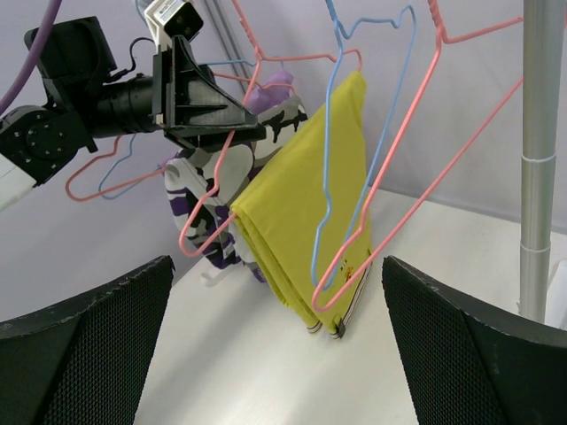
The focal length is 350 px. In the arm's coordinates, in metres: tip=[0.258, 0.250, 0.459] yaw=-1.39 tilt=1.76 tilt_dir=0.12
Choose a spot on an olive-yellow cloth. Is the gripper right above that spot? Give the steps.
Olive-yellow cloth: pixel (280, 208)
Where the gripper would land: below the picture
Offset right in the picture ≈ -0.049 m
Offset up in the picture ≈ 0.250 m
Picture right, in the arm's axes = (cos(yaw), sin(yaw)) = (cos(-1.39), sin(-1.39)) = (0.180, -0.984)
Picture up, in the arm's axes = (-sin(yaw), cos(yaw)) = (0.984, 0.180)
Move = offset right × picture right + offset up × picture up = -0.049 × (0.180, -0.984) + 0.250 × (0.984, 0.180) = (0.237, 0.093) m
Goal = tip + move = (0.258, 0.250) + (0.237, 0.093) = (0.495, 0.343) m
Length of the move = √(0.237² + 0.093²) = 0.255 m
Lined up (within 0.02 m)? 0.255 ≥ 0.02, so no
